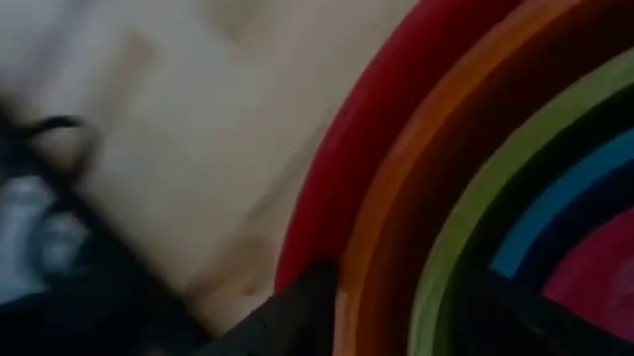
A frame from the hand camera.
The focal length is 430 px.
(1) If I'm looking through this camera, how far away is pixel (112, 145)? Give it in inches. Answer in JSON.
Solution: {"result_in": 10.1}
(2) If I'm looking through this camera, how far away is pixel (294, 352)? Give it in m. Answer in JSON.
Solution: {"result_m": 0.062}
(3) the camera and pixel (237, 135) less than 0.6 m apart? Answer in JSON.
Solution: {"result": true}
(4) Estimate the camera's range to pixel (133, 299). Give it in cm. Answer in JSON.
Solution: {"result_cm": 24.6}
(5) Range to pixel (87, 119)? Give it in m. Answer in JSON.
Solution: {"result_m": 0.260}
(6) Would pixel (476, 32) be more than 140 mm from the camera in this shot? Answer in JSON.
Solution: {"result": false}
